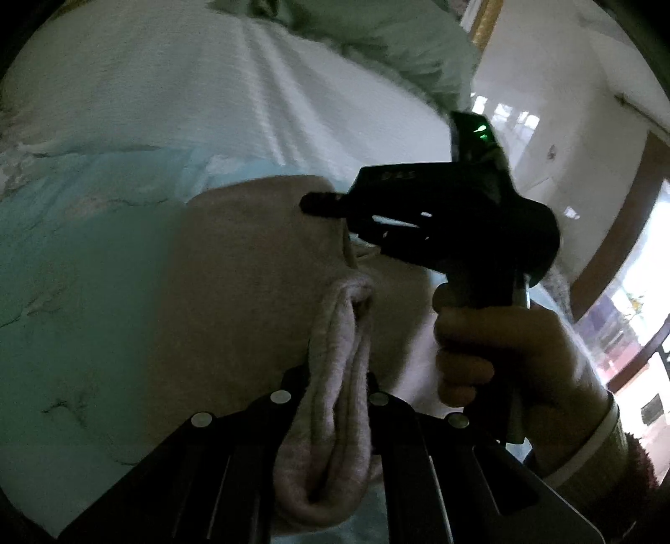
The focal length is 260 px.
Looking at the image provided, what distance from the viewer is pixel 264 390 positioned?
0.408 feet

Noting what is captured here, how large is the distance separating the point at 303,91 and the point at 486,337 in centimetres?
45.7

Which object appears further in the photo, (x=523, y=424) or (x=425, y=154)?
(x=425, y=154)

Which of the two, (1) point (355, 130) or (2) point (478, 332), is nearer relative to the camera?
(2) point (478, 332)

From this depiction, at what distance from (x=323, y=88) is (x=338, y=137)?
4.12 inches

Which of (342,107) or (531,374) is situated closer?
(531,374)

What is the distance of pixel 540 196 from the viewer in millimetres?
1031

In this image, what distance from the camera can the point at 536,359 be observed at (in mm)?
83

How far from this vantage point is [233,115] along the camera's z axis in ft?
1.145

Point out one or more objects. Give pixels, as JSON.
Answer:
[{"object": "light blue bed sheet", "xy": [84, 260]}, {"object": "green pillow", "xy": [377, 46]}, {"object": "small pale pink garment", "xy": [260, 268]}]

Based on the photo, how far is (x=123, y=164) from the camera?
0.286 m

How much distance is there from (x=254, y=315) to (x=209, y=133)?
381 millimetres

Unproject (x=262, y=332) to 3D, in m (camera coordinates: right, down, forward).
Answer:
(-0.038, 0.028, 0.140)

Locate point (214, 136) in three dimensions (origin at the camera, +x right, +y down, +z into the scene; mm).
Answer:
(-199, -250, 363)

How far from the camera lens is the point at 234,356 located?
0.134 m

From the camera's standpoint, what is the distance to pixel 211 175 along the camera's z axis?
0.348 metres

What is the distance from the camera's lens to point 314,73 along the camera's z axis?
0.342m

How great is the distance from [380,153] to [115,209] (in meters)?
0.495
